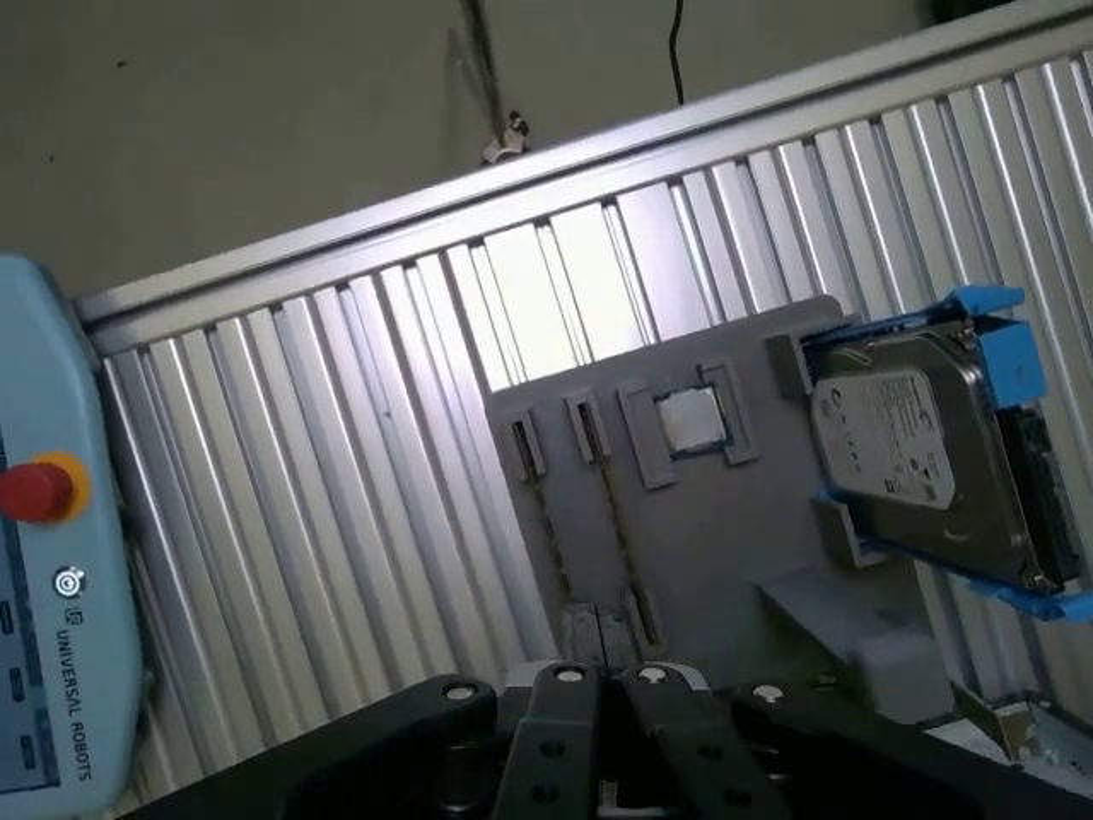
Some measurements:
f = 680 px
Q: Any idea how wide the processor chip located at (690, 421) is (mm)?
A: About 32 mm, judging by the image.
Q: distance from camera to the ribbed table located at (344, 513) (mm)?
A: It's roughly 385 mm from the lens.
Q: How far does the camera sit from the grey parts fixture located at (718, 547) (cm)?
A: That's 37.7 cm.
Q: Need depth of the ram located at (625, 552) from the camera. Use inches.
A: Somewhere near 14.8 in.
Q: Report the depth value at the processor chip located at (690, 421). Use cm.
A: Somewhere near 36.8 cm.
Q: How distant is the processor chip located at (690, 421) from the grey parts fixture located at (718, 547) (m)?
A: They're about 0.073 m apart.
